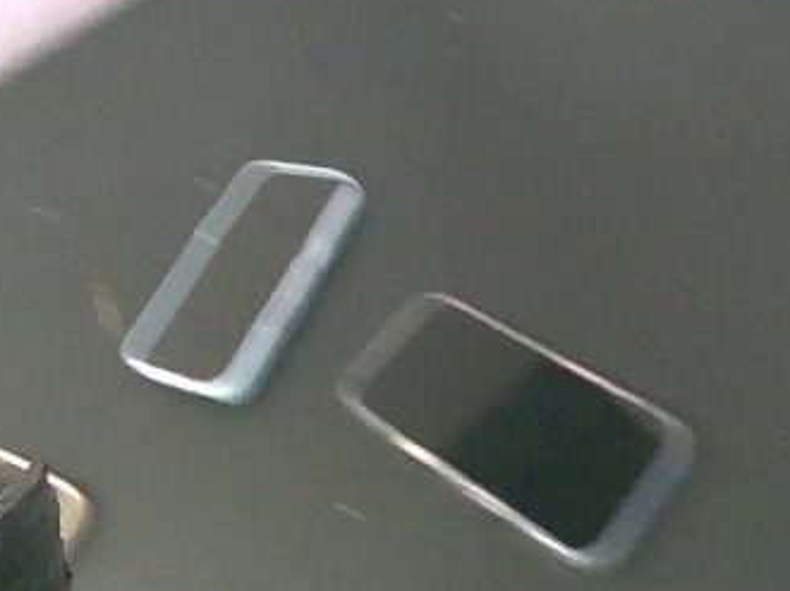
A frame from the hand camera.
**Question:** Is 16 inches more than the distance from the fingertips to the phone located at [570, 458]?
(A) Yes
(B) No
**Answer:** A

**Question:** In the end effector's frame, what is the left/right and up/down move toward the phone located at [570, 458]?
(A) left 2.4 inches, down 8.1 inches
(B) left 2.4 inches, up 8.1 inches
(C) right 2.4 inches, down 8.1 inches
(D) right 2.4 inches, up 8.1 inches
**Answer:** C

